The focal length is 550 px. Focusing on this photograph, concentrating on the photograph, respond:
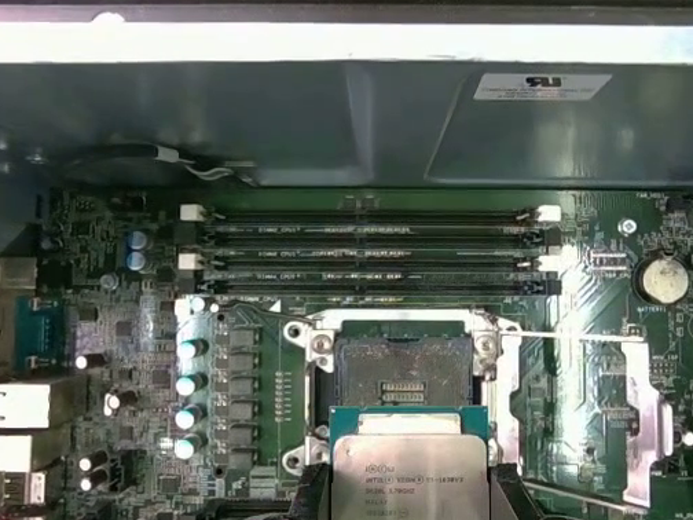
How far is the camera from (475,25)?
0.299 feet

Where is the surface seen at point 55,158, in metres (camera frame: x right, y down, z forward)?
(-0.102, -0.035, 0.197)

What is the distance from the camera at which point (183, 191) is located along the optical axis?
0.247 meters

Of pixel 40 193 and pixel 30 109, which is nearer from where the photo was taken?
pixel 30 109

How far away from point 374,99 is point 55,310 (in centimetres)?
18.0

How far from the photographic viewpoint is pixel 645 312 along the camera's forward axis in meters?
0.232

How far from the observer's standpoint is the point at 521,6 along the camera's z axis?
0.091 meters

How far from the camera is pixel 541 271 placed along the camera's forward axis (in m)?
0.222

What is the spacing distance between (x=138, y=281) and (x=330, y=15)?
184mm

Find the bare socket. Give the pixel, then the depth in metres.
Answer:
(393,373), 0.232 metres

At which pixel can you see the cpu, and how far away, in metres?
(410,502), 0.147 metres

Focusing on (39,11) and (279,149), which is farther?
(279,149)

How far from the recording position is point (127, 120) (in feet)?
0.544

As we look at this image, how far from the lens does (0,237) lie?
0.193 meters

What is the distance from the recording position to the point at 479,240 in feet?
0.768

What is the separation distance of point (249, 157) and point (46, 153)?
69 millimetres

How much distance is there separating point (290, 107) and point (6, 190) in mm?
108

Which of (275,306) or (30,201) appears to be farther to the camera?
(275,306)

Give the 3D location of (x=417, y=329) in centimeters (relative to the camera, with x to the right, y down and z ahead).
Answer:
(3.1, 3.0, 23.5)
